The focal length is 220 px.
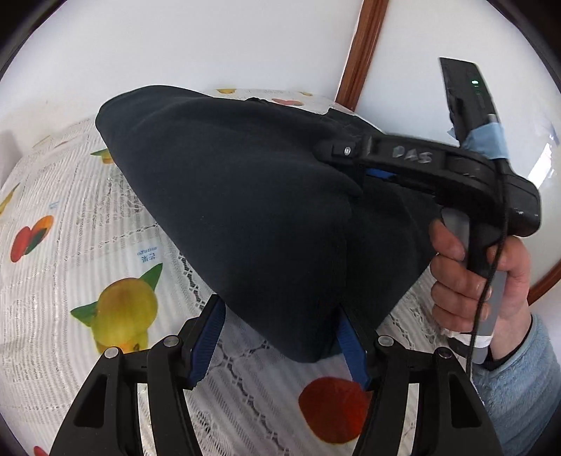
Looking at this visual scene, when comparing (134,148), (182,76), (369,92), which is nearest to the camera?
(134,148)

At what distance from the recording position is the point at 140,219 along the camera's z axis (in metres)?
0.17

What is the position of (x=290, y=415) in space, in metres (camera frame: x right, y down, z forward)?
(0.009, 0.108, 0.100)

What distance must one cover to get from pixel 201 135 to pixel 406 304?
0.705 feet

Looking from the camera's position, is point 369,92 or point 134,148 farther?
point 369,92

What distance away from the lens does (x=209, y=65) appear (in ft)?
1.23

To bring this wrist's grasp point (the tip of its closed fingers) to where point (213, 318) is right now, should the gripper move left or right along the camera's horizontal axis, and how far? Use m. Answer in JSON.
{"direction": "left", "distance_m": 0.029}

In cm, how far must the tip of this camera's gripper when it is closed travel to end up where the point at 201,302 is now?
5.4

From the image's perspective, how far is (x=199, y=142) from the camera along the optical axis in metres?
0.12

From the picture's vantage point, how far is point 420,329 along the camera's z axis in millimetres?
148

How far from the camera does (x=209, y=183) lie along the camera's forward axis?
0.12 metres

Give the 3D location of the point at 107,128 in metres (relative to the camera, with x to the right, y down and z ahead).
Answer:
(-0.164, -0.109, 0.138)

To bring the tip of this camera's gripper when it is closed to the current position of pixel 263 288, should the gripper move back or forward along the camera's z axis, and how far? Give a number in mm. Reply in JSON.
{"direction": "back", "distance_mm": 26}

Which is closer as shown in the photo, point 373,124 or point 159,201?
point 159,201

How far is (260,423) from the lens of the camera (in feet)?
0.31

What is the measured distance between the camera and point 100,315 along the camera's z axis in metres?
0.11

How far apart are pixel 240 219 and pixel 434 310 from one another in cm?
16.4

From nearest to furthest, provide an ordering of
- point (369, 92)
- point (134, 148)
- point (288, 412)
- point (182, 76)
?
point (288, 412) → point (134, 148) → point (182, 76) → point (369, 92)

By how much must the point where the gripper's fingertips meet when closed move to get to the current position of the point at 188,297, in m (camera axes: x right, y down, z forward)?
(-0.062, 0.006, 0.009)

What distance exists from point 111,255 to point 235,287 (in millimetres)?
128

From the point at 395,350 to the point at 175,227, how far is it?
12.7 cm

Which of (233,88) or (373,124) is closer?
(233,88)

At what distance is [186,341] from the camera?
0.07 metres

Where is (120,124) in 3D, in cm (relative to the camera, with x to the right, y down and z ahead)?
(-14.2, -10.5, 13.5)

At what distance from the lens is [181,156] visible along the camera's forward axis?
119 millimetres

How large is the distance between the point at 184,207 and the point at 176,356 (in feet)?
0.27

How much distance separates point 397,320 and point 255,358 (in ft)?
0.39
